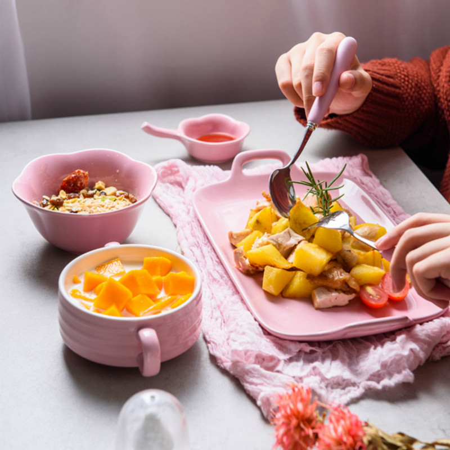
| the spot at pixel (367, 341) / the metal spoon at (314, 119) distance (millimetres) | 258 |
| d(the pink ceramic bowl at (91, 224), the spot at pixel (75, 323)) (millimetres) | 133 |
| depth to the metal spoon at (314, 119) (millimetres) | 822 |
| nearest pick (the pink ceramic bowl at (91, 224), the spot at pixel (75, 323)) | spot at pixel (75, 323) |
